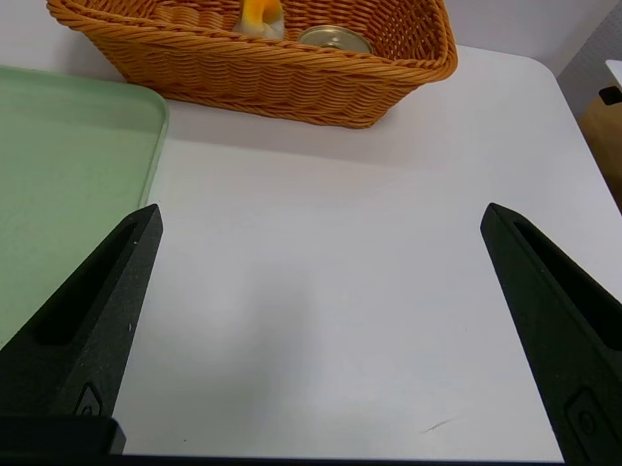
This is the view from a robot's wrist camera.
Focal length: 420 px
Question: Report the depth value at the point at (330, 37).
Answer: 0.373m

Question: Can you tell how far the point at (59, 33) is from the camera?
Answer: 0.386m

Question: The point at (365, 122) farther than the point at (446, 48) by?
Answer: 0.055m

Question: Find the distance between the point at (615, 408) and the camera.
Answer: 0.076m

